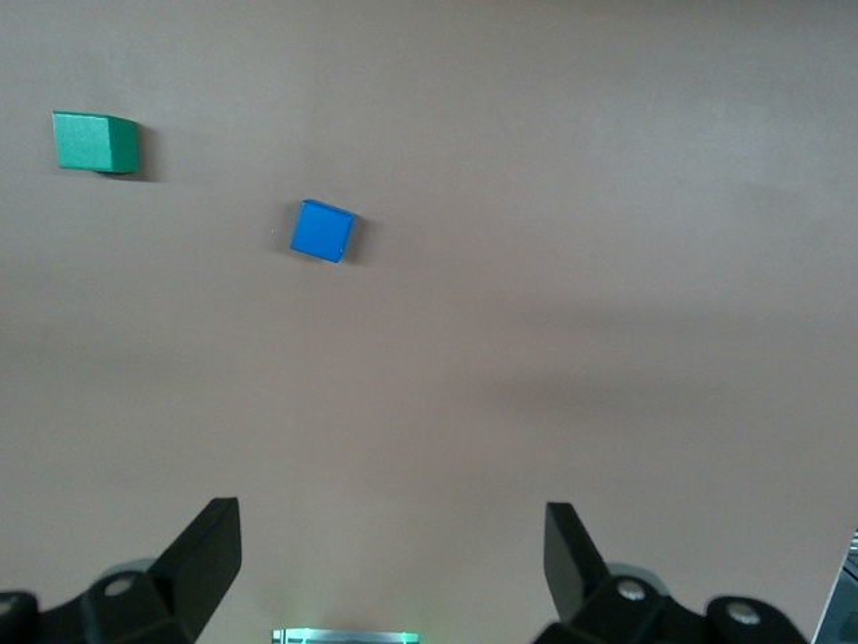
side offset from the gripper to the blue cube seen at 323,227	Left 3.6 in
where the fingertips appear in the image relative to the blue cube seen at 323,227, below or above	Below
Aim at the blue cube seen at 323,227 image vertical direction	Up
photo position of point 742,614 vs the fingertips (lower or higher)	Lower
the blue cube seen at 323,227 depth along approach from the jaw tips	14.1 in
